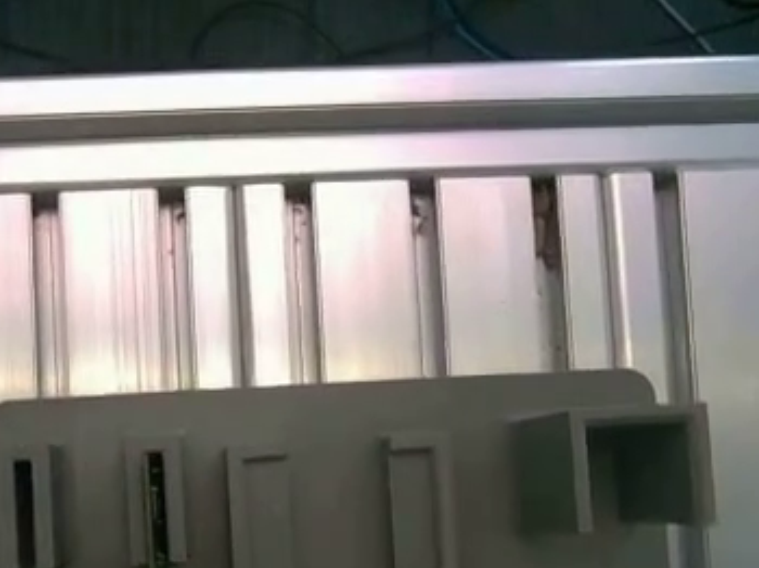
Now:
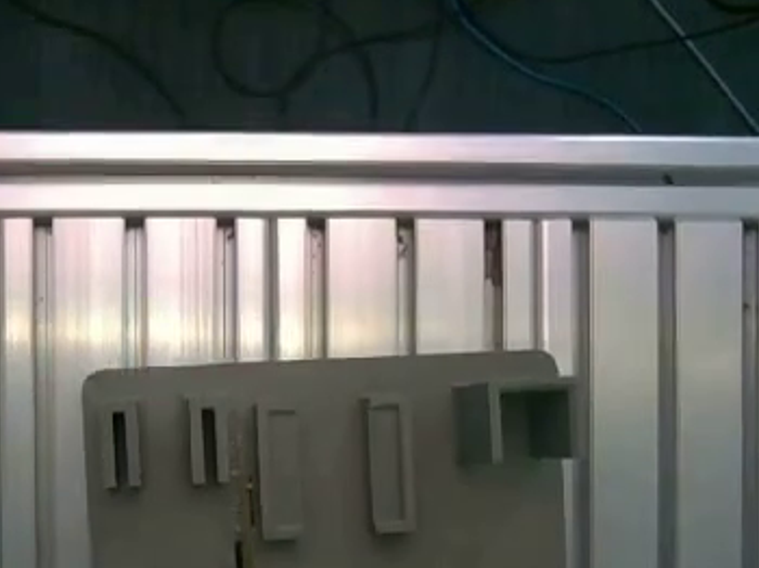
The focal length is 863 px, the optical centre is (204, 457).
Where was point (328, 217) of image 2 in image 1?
[314, 182]
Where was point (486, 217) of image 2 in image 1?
[534, 174]
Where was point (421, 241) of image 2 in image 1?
[446, 211]
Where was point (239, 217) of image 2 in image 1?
[190, 188]
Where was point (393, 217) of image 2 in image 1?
[405, 179]
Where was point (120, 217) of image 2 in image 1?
[24, 194]
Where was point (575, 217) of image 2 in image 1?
[657, 169]
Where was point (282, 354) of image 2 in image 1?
[259, 378]
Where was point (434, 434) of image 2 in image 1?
[480, 481]
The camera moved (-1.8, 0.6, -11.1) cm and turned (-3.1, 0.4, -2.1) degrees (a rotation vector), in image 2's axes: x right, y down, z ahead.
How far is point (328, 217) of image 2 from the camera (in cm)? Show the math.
In image 1: (314, 182)
Lens distortion: small
Corrected for the turn = (314, 182) rotated by (3.1, -0.4, 2.1) degrees = (321, 134)
Parallax in y = 134 - 217 = -83 px
Pixels from centre = 134 - 457 = -323 px
Depth = (focal length * move down - pixels from centre * move ahead) / parallax = (863 * 0.6 - (-323) * (-11.1)) / (-83) = (517.8 - 3585.3) / (-83) = -3067.5 / (-83) = 37.0 cm
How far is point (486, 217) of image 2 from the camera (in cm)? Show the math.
In image 1: (534, 174)
Lens distortion: small
Corrected for the turn = (534, 174) rotated by (3.1, -0.4, 2.1) degrees = (545, 135)
Parallax in y = 135 - 217 = -82 px
Pixels from centre = 135 - 457 = -322 px
Depth = (focal length * move down - pixels from centre * move ahead) / parallax = (863 * 0.6 - (-322) * (-11.1)) / (-82) = (517.8 - 3574.2) / (-82) = -3056.4 / (-82) = 37.3 cm
